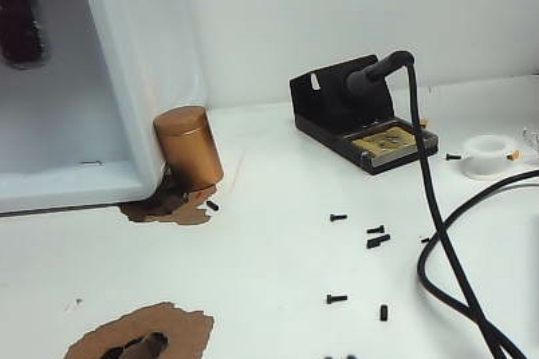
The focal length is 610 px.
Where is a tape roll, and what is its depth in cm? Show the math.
Location: (488, 153)
Edges: (465, 157), (518, 154)
Size in the image = sqrt((518 - 465)^2 + (157 - 154)^2) = 53 px
Physical size: about 4.8 cm
Depth = focal length * physical size / size in the image = 610 * 4.8 / 53 = 55.2 cm
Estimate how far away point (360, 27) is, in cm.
73.9
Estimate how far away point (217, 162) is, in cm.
57.6
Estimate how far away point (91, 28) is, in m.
0.500
